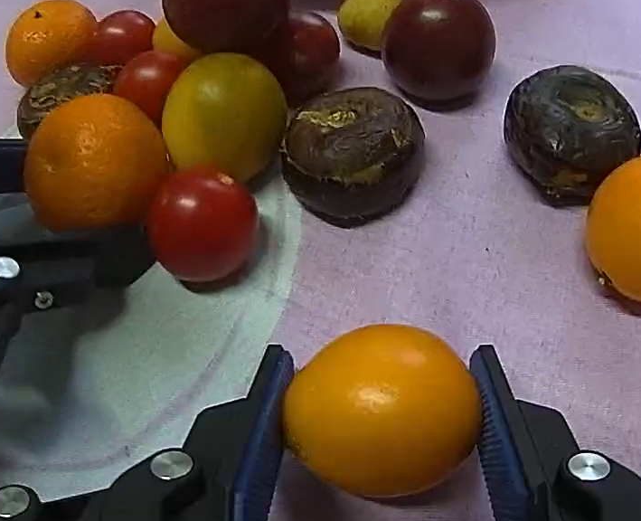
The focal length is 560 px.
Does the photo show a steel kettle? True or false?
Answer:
False
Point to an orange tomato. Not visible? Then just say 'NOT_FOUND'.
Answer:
x=381, y=410
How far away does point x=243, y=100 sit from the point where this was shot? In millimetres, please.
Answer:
152 millimetres
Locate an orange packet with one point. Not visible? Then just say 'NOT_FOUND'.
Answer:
NOT_FOUND
